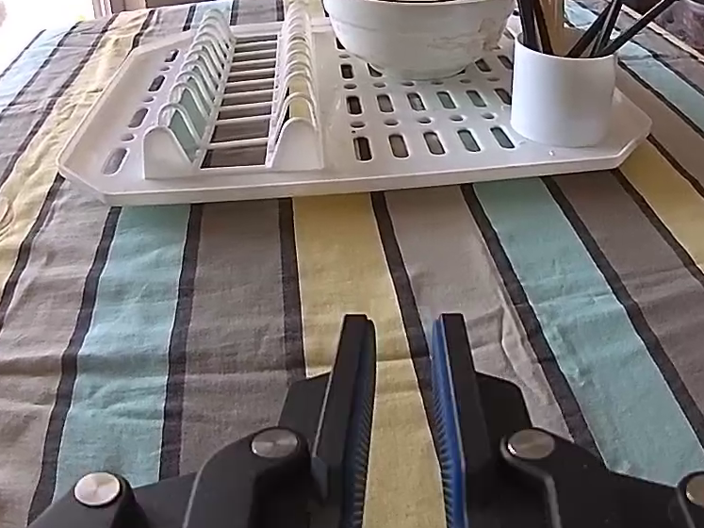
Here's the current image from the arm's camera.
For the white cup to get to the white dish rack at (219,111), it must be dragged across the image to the left.
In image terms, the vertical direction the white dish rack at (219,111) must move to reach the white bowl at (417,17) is up.
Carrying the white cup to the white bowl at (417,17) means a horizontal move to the left in the frame.
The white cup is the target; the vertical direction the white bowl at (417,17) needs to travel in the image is down.
